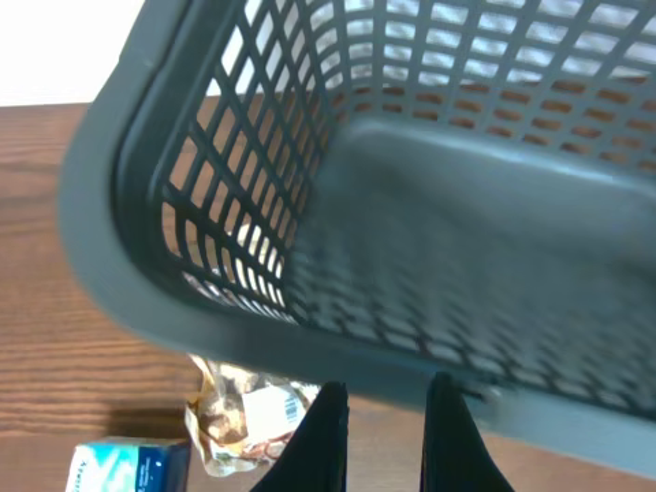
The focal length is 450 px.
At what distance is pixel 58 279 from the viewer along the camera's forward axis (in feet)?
1.498

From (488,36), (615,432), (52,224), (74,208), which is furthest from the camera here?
(52,224)

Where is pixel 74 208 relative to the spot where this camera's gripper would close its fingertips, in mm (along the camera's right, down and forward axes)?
(-94, -47, 67)

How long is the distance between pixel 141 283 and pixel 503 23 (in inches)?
11.86

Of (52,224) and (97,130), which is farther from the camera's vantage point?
(52,224)

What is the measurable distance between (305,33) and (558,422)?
287mm

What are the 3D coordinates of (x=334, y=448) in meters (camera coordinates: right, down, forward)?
(0.001, 0.028, 0.061)

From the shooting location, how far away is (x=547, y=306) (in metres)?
0.385

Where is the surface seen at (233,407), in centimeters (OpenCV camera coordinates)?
(-7.8, 13.3, 37.0)

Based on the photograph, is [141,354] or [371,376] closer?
[371,376]

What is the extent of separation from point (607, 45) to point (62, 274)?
52.1 centimetres

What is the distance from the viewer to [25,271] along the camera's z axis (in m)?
0.461

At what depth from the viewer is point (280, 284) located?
0.389 metres

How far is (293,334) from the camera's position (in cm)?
14.3

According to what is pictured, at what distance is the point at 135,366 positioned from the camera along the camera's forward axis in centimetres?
42.3

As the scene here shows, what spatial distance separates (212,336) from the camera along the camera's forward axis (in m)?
0.145

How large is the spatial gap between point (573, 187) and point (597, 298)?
109 millimetres

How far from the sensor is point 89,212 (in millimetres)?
161

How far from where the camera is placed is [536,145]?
0.415m

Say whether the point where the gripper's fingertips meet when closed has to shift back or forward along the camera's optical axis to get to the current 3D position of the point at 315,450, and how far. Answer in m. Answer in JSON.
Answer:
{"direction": "back", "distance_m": 0.035}

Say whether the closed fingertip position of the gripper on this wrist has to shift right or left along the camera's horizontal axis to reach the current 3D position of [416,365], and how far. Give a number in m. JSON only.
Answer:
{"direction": "right", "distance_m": 0.023}

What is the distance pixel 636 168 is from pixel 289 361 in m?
0.419

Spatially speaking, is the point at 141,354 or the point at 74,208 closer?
the point at 74,208

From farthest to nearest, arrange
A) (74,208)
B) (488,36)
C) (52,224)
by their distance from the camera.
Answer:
(52,224) → (488,36) → (74,208)

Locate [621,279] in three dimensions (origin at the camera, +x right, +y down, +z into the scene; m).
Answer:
(0.268, 0.031, 0.387)

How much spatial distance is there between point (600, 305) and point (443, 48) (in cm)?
26.2

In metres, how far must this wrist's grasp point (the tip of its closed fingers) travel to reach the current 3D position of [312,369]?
0.046
